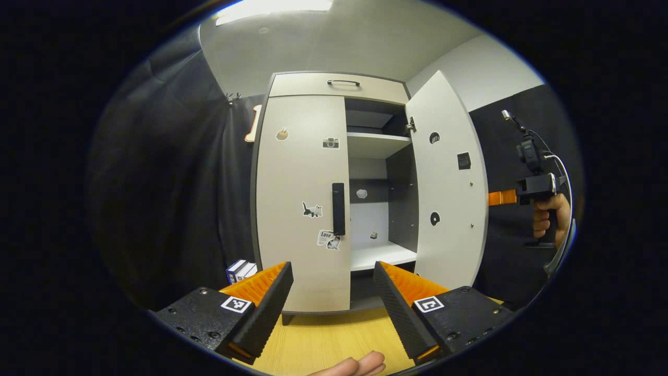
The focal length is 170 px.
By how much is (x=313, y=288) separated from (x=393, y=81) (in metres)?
0.891

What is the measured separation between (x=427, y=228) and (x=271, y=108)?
63.4 centimetres

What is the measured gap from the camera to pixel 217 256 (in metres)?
0.716

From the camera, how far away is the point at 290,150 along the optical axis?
430mm

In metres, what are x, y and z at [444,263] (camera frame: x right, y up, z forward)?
(0.296, -0.221, 0.330)

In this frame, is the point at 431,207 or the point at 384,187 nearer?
the point at 431,207

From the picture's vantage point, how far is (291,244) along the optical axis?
409mm

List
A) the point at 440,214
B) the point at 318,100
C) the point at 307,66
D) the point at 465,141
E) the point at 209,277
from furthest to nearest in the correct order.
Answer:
the point at 307,66, the point at 209,277, the point at 318,100, the point at 440,214, the point at 465,141

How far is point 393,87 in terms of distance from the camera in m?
0.507

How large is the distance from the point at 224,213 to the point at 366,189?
32.29 inches

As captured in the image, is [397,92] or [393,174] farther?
[393,174]

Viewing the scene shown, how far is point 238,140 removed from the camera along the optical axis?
0.881 m

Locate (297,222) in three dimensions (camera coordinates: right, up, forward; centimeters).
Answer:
(-9.3, -9.4, 41.6)

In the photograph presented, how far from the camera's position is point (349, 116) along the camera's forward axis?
0.641 meters

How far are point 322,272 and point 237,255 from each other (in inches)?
28.17

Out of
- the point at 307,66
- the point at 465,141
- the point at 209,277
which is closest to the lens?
the point at 465,141

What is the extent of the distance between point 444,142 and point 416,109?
0.613ft

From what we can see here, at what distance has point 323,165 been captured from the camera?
439 mm

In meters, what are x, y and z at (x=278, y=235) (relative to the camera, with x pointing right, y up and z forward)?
(-0.143, -0.134, 0.406)

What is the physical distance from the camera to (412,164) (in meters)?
0.526

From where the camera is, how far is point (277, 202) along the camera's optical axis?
413 mm

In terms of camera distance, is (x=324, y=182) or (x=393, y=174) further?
(x=393, y=174)

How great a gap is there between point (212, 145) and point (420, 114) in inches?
41.14
